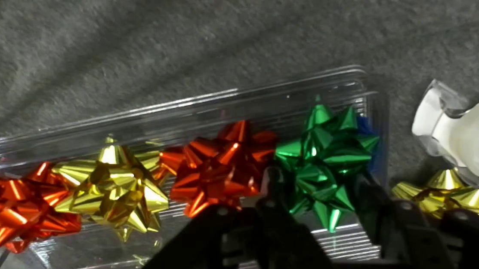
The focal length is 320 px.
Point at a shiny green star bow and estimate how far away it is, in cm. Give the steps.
Position in the image: (322, 159)
Edges: (303, 211), (337, 115)
Apparent size = sqrt((337 - 303)^2 + (211 - 115)^2) = 102 px
Real size: about 5.1 cm
Depth = focal length * real size / apparent size = 320 * 5.1 / 102 = 16.0 cm
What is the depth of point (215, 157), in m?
0.167
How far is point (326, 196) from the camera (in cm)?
15.1
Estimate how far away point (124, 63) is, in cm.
16.7
